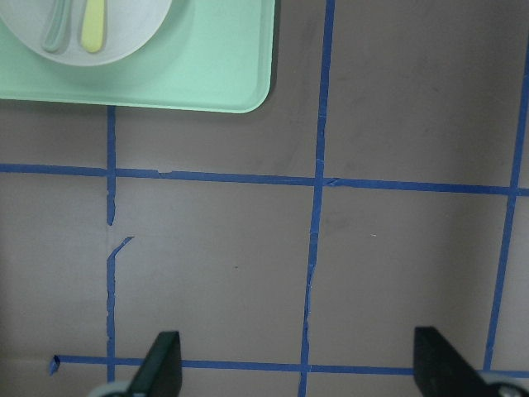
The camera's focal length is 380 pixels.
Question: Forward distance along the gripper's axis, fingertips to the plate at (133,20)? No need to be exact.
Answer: 0.29m

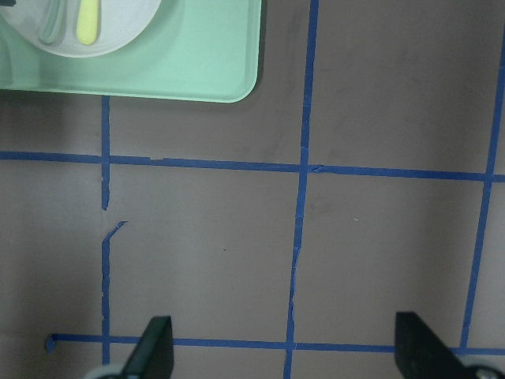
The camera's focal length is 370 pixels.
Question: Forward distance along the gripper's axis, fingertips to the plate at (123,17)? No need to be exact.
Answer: 0.28m

